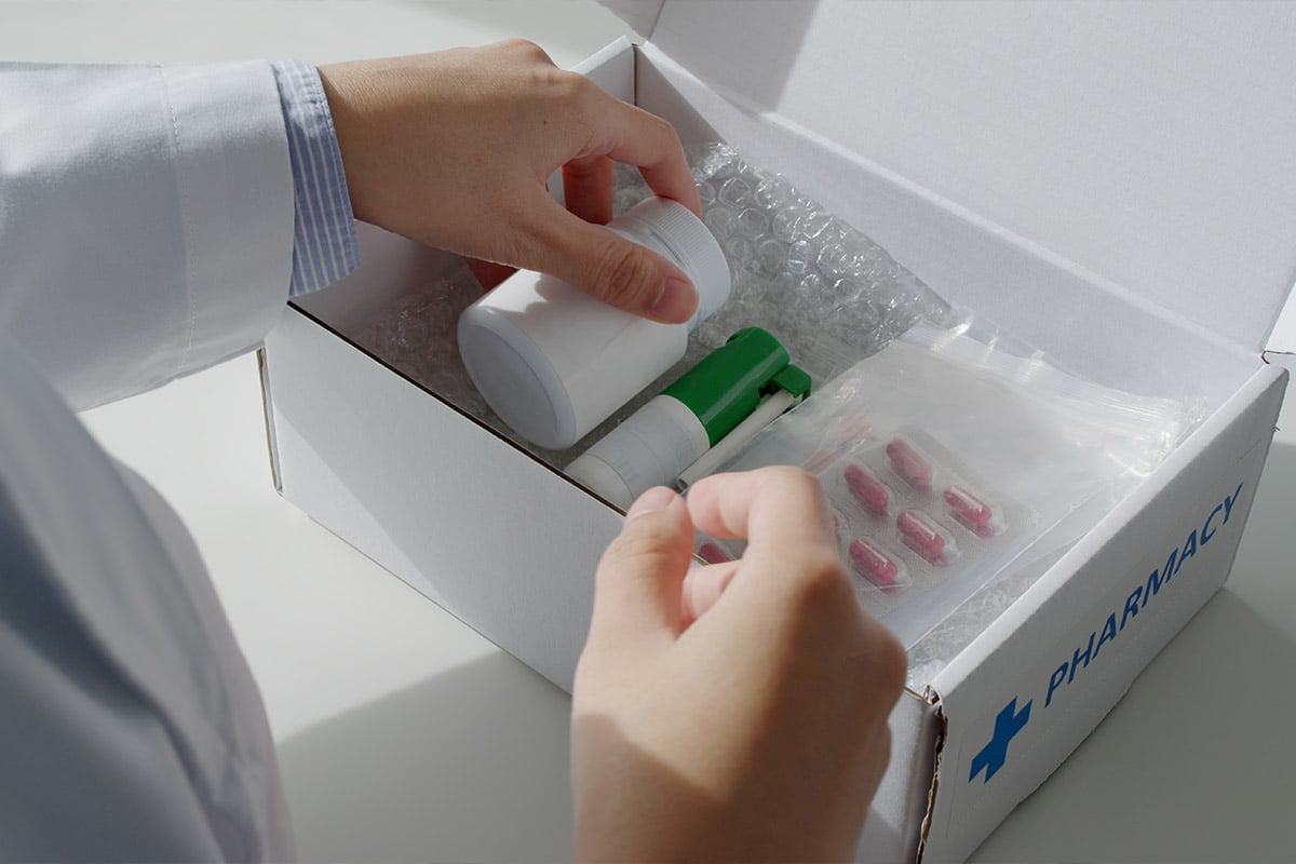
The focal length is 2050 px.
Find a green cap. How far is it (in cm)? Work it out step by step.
Pixel: (737, 381)
Endpoints: (685, 406), (786, 355)
Span in pixels = √((786 - 685)² + (406 - 355)²) = 113 px
Real span ≈ 4.0 cm
Depth = focal length × real span / span in pixels = 2050 × 4.0 / 113 = 72.6 cm
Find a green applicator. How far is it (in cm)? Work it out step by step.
Pixel: (696, 420)
Endpoints: (590, 487), (790, 358)
Span in pixels = √((790 - 590)² + (487 - 358)²) = 238 px
Real span ≈ 8.2 cm
Depth = focal length × real span / span in pixels = 2050 × 8.2 / 238 = 70.6 cm
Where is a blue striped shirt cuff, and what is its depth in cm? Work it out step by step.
Pixel: (315, 181)
Endpoints: (297, 59), (328, 283)
Span in pixels = √((328 - 297)² + (283 - 59)²) = 226 px
Real span ≈ 7.2 cm
Depth = focal length × real span / span in pixels = 2050 × 7.2 / 226 = 65.3 cm
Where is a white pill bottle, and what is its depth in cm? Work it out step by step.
Pixel: (583, 333)
Endpoints: (487, 401), (715, 242)
Span in pixels = √((715 - 487)² + (401 - 242)²) = 278 px
Real span ≈ 9.3 cm
Depth = focal length × real span / span in pixels = 2050 × 9.3 / 278 = 68.6 cm
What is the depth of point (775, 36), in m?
0.78
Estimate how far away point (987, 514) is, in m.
0.68
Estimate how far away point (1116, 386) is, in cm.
71.6
